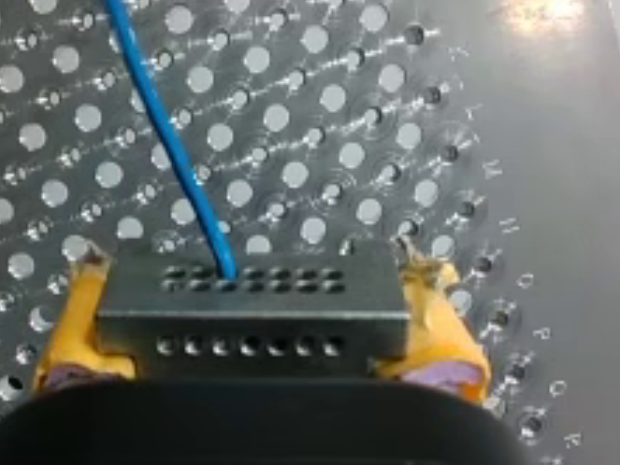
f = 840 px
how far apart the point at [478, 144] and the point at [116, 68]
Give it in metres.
0.123 m
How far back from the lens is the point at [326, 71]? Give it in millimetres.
280 mm
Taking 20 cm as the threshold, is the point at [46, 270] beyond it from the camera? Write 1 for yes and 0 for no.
1
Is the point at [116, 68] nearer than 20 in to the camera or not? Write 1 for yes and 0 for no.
1
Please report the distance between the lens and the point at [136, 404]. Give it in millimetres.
85 mm
